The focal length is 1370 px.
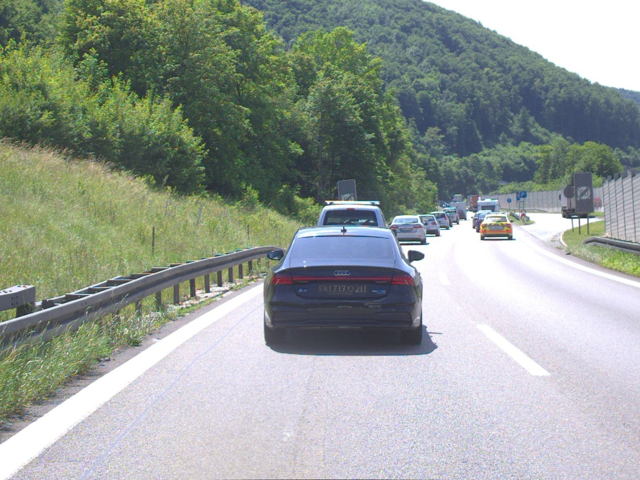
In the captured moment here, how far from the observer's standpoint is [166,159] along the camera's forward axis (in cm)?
6788

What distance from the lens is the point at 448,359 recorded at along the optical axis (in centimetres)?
1486

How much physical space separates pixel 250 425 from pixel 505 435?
188 cm

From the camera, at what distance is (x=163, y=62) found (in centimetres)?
7668

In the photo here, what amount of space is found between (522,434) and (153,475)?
9.39 feet

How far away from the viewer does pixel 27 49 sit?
6463cm

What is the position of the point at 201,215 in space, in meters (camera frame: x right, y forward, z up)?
(-4.54, 52.42, 0.95)

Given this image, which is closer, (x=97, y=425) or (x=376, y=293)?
(x=97, y=425)

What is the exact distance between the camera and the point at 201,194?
208 feet

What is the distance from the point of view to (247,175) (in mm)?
79664

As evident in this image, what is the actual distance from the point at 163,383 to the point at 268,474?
459 centimetres

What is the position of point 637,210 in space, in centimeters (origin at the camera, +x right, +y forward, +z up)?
(1318, 5691, 121)

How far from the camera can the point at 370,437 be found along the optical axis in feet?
31.7

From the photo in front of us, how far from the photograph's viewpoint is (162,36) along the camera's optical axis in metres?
76.2

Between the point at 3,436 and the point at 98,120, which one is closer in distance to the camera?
the point at 3,436

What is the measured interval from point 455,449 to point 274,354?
6283 millimetres

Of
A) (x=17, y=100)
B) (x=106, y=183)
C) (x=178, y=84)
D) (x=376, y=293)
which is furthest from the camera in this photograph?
(x=178, y=84)

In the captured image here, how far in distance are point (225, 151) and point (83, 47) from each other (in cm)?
1083

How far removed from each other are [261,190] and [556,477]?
70.9m

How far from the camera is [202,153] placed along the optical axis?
6876cm

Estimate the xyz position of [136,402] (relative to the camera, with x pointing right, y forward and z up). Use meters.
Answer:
(-1.53, 11.42, -1.34)

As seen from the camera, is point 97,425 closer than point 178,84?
Yes

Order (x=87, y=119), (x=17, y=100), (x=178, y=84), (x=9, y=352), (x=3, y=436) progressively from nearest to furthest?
(x=3, y=436)
(x=9, y=352)
(x=17, y=100)
(x=87, y=119)
(x=178, y=84)
